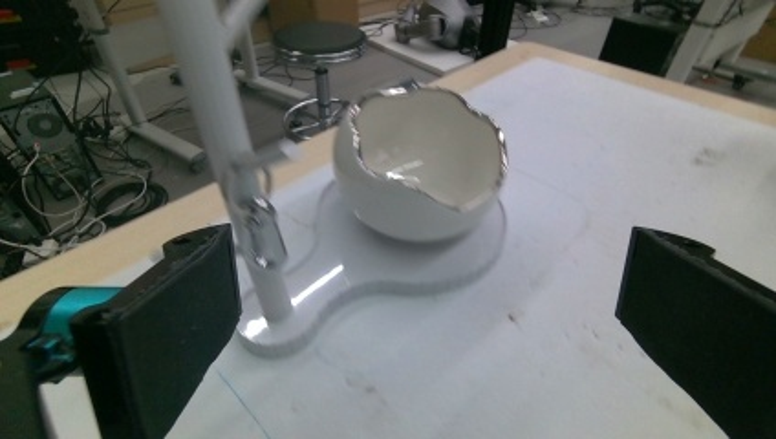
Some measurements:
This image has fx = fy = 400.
The white egg-shaped bowl — how wide is it in reality (metres)?
Approximately 0.132 metres.
